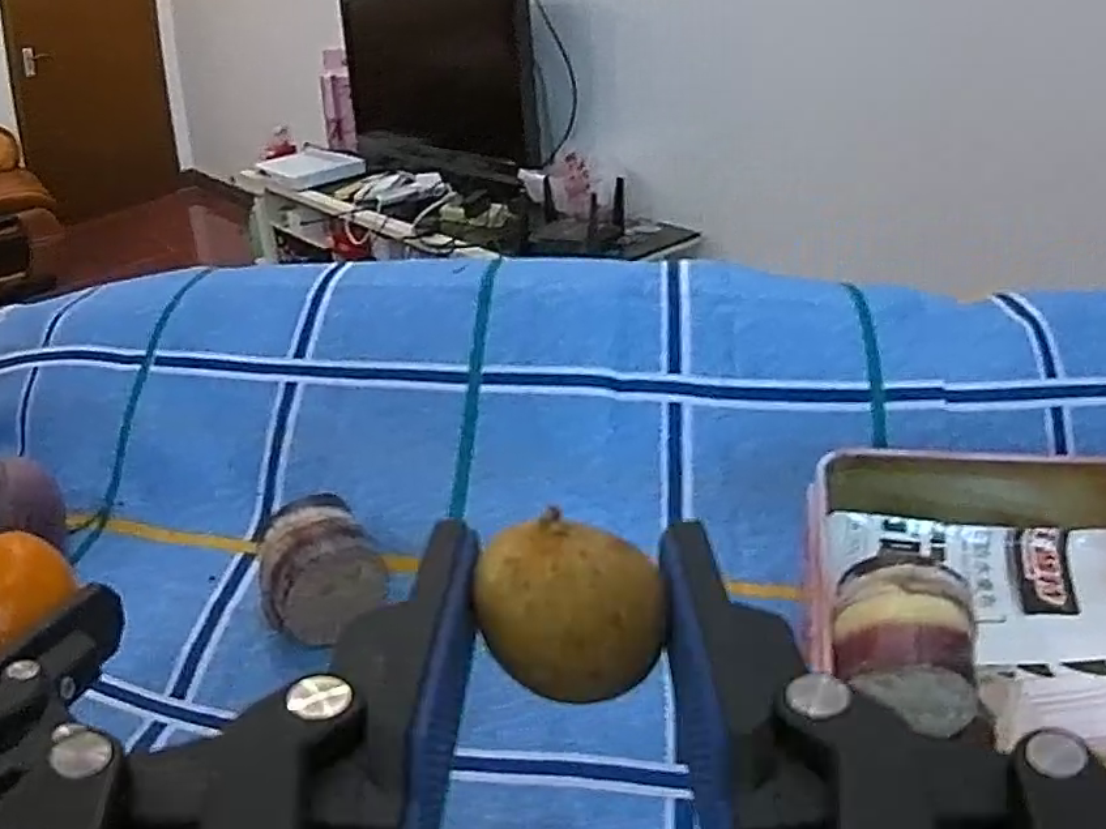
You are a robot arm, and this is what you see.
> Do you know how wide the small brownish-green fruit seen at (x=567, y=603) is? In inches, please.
1.1
